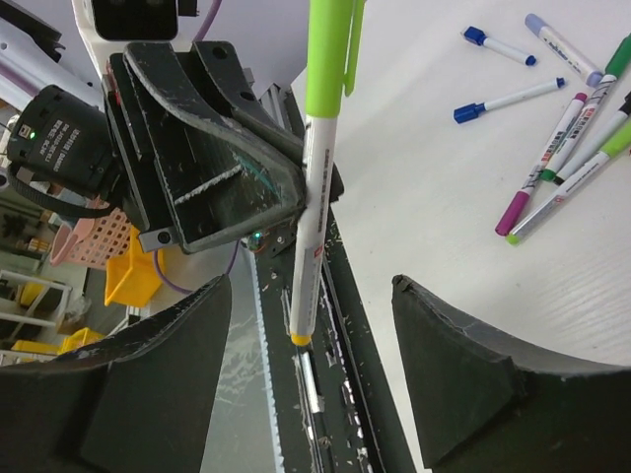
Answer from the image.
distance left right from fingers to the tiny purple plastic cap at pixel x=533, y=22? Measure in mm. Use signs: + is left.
-227
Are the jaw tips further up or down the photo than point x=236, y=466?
up
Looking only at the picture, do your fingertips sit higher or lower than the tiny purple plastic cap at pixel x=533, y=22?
lower
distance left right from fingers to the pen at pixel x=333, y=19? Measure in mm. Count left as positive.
-7
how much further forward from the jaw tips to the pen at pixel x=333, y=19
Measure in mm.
27
